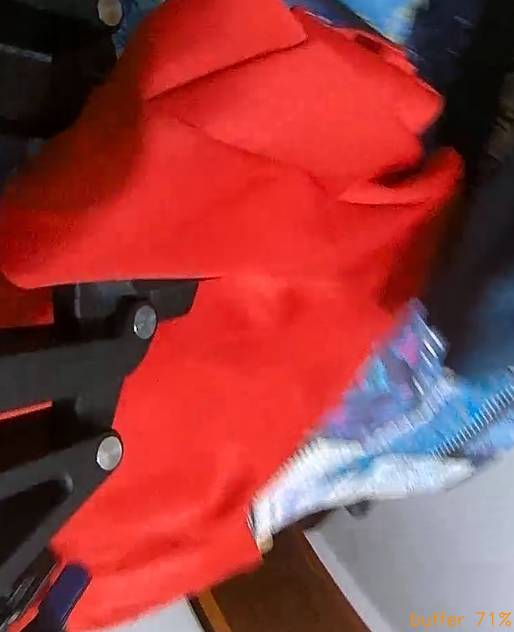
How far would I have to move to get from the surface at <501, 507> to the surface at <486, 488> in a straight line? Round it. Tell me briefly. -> 0.1 m
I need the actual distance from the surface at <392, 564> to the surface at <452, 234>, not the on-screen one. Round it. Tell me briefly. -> Roughly 2.1 m.
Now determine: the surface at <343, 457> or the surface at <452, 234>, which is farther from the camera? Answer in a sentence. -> The surface at <343, 457> is the more distant one.
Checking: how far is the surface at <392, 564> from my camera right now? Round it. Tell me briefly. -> Roughly 1.8 m.
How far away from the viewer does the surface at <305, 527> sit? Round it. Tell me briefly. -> Depth: 2.3 m.
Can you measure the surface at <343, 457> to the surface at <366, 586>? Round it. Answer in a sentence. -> They're about 2.1 m apart.
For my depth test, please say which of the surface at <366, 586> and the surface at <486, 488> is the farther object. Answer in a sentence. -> It's the surface at <366, 586>.
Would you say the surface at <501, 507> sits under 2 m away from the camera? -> yes
